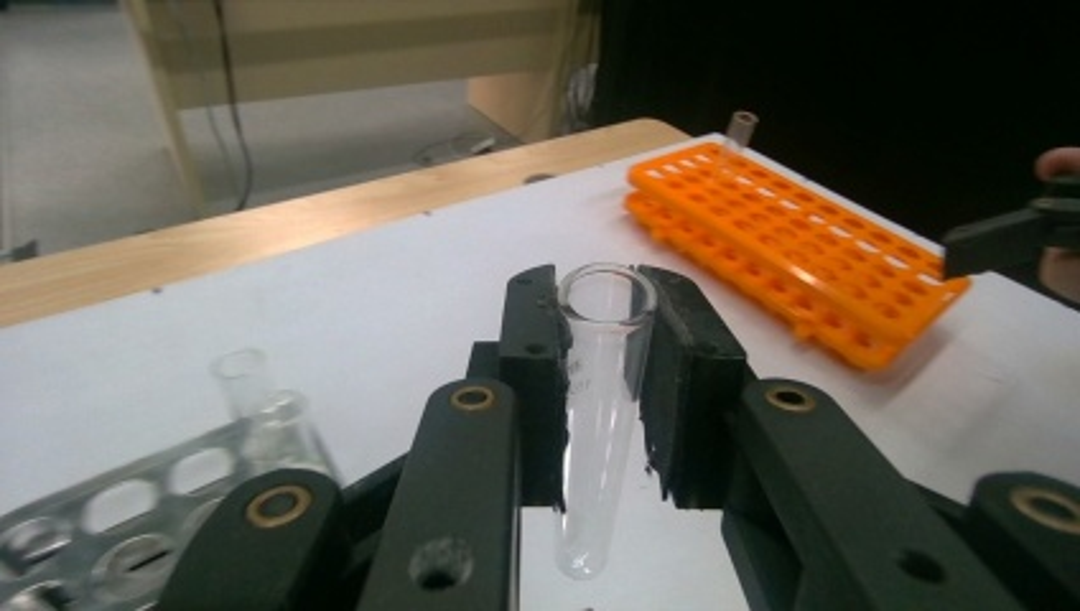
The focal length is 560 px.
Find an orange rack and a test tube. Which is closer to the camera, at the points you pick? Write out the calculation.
Orange rack: at (826, 268), depth ≈ 38.0 cm
Test tube: at (604, 294), depth ≈ 10.4 cm
Comparison: 10.4 < 38.0
Closer: test tube
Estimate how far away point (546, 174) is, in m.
0.578
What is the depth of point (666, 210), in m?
0.467
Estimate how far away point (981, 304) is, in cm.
45.5
